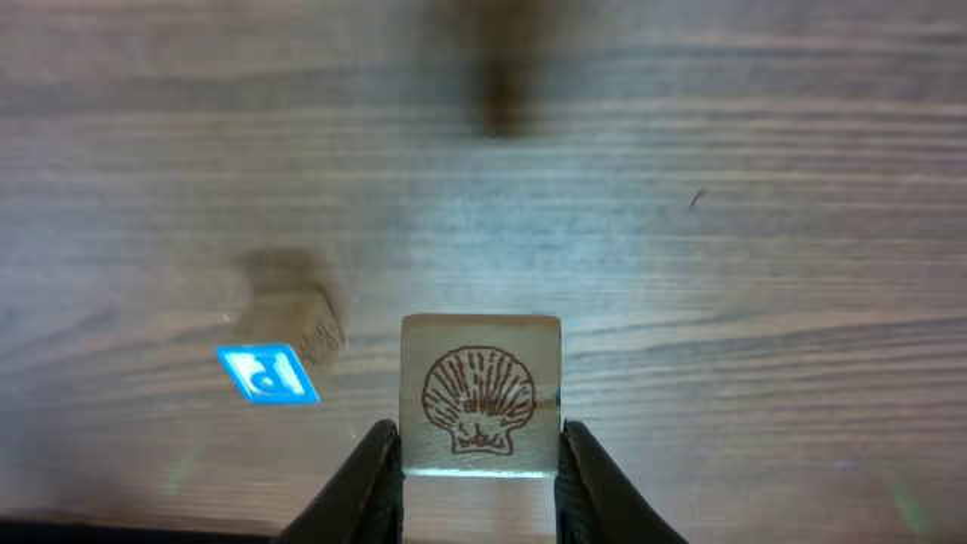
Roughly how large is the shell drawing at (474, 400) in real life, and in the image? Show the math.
Physical size ≈ 2.1 cm
Opposite edges: (422, 400), (535, 400)
Apparent size = 535 - 422 = 113 px
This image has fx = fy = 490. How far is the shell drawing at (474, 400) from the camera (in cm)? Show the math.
Depth = focal length × physical size / apparent size = 490 × 2.1 / 113 = 9.1 cm
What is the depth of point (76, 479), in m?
0.305
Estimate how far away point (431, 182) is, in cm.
15.6
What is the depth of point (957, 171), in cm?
13.9
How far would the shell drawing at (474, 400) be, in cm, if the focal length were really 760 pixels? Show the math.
Depth = focal length × physical size / apparent size = 760 × 2.1 / 113 = 14.1 cm
